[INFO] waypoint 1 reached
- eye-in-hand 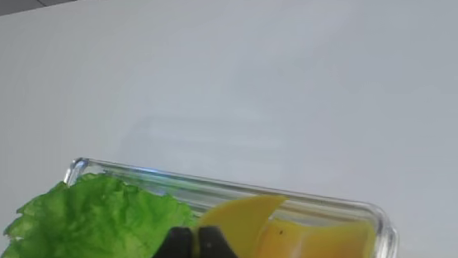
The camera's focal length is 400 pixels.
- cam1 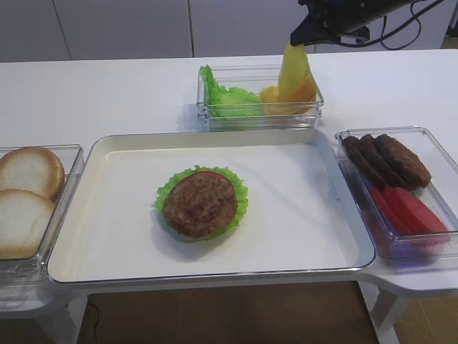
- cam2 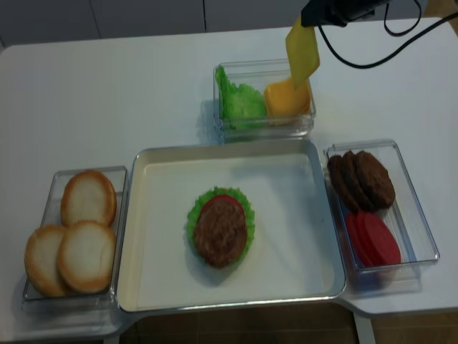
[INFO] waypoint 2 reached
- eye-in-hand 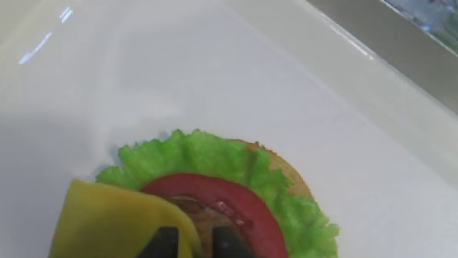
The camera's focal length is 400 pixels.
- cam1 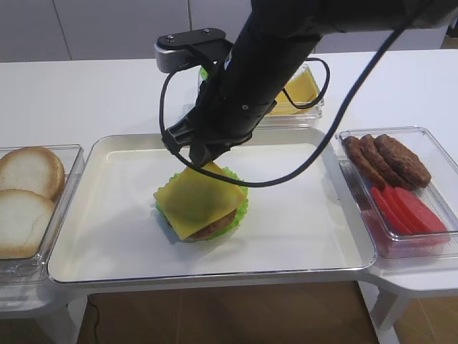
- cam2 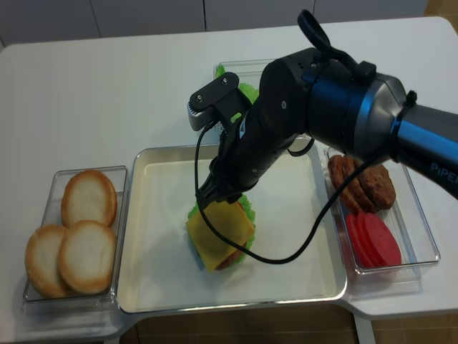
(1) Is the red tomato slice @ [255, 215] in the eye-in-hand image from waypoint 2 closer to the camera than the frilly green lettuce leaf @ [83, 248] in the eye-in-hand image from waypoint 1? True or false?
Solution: True
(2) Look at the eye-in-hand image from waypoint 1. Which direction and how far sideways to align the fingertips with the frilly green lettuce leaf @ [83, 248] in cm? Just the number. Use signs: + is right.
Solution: -7.1
